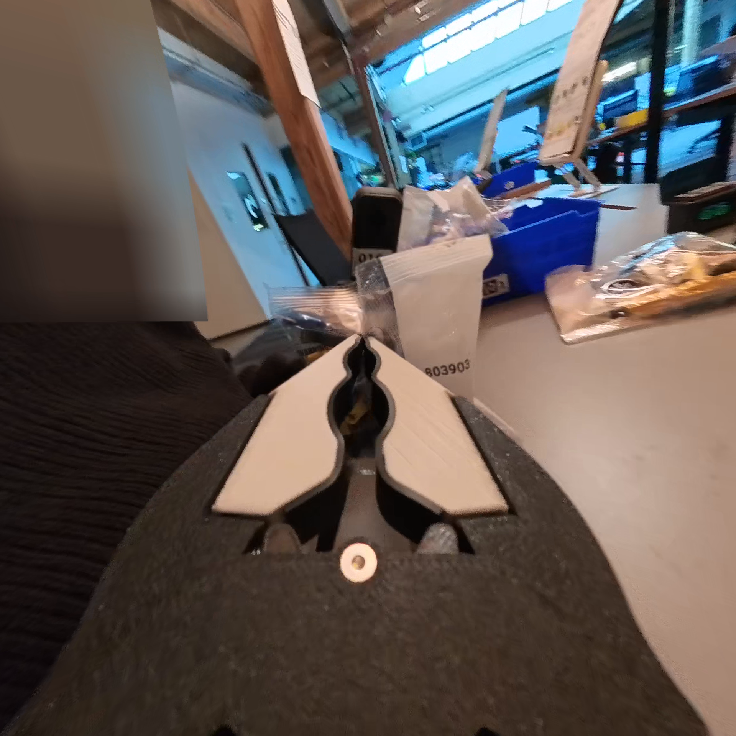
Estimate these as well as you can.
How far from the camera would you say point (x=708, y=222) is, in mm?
~446 mm
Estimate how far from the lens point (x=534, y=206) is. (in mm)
~584 mm
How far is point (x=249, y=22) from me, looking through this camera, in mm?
~1459 mm
